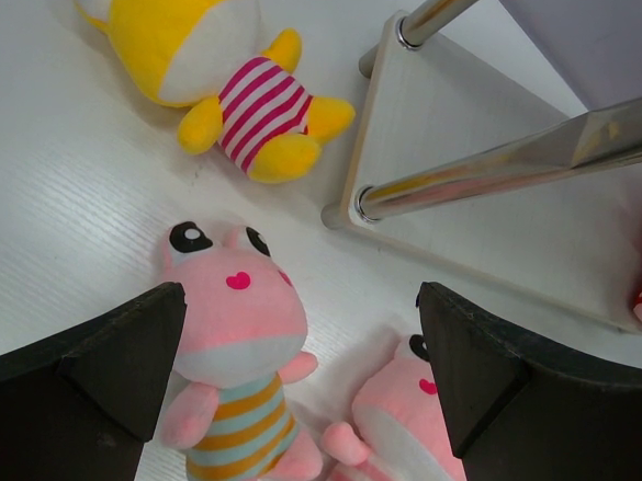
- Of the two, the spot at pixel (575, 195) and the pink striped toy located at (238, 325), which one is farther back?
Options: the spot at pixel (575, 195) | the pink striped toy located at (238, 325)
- the spot at pixel (575, 195)
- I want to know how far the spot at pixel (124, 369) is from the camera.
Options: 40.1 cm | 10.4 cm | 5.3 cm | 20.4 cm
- 10.4 cm
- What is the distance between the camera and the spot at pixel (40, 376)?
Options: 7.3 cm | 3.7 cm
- 7.3 cm
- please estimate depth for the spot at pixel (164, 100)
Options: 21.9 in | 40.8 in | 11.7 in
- 11.7 in
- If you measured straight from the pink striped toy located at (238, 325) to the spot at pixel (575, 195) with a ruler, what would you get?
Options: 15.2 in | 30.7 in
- 15.2 in
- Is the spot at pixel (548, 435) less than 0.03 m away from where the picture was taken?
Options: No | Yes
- No
